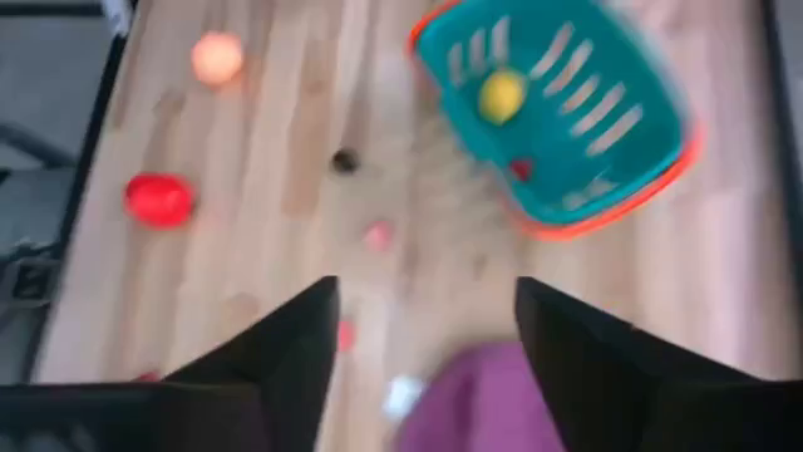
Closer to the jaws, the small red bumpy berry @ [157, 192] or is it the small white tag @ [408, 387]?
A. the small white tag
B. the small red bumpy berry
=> A
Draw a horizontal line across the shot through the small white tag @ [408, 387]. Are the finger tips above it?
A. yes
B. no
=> A
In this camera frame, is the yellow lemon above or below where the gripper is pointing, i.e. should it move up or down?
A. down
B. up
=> B
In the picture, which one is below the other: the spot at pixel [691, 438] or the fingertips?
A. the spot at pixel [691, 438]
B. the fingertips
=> A
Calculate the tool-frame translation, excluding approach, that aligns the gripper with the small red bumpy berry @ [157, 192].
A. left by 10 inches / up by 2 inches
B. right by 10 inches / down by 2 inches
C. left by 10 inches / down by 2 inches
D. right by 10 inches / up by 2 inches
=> C
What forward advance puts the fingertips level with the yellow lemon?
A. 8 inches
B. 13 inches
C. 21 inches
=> B
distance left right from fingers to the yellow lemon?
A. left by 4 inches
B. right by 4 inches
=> B
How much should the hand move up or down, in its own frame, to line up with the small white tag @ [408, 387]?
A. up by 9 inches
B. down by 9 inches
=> B
